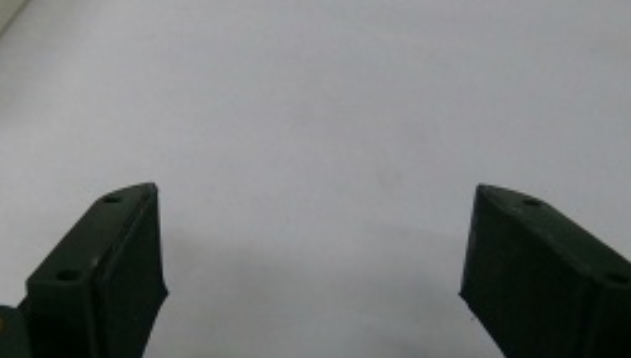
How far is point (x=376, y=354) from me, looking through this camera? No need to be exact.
0.12m

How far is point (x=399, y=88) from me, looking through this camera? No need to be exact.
0.17m

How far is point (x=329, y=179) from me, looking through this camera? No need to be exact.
0.15m

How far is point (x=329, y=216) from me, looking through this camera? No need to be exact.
0.14m

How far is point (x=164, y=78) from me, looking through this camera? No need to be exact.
0.17m

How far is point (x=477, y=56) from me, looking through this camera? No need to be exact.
0.19m

